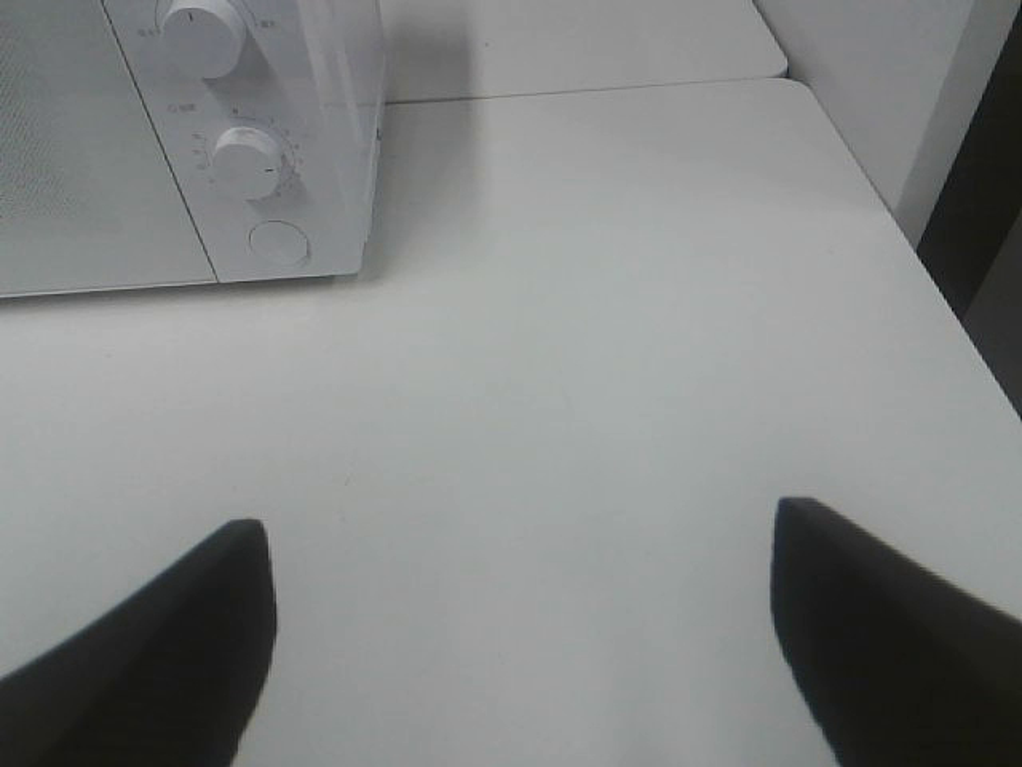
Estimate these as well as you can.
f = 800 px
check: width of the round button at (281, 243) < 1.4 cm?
no
